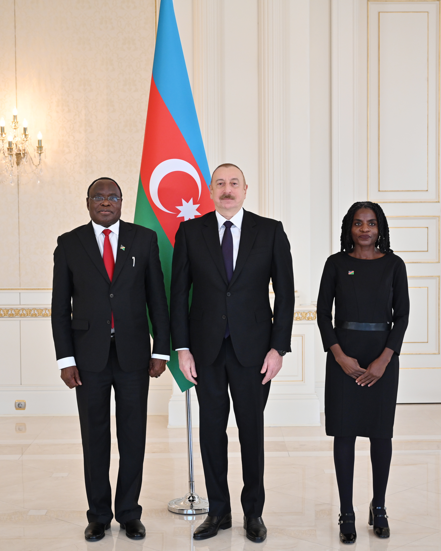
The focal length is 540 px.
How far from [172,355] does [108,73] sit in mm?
2896

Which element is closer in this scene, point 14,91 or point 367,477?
point 367,477

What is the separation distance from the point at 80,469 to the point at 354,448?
176cm

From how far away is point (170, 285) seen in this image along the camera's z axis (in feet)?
8.68

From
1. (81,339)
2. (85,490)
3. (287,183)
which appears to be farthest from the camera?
(287,183)

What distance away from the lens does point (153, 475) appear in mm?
3369

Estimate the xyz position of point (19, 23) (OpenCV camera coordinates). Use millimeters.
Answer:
(-1741, -2176, 4703)

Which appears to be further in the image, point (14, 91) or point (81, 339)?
point (14, 91)

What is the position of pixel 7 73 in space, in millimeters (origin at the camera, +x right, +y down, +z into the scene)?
(-1862, -1759, 4738)

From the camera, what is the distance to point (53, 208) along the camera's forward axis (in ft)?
15.7

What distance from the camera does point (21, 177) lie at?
4773 millimetres

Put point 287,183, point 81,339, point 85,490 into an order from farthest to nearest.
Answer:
point 287,183
point 85,490
point 81,339

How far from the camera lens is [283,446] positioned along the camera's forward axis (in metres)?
3.90

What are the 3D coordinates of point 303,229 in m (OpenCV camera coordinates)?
(0.69, -0.38, 4.51)

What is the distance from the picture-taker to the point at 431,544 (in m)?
2.44

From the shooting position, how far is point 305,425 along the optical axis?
14.4ft

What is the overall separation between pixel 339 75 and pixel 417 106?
781 mm

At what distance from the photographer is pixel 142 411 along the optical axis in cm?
256

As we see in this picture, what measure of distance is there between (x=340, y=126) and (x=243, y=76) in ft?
3.07

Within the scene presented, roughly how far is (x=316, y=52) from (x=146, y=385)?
3.41m

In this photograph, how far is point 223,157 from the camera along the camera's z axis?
4527mm

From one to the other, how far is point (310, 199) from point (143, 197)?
2.07 m
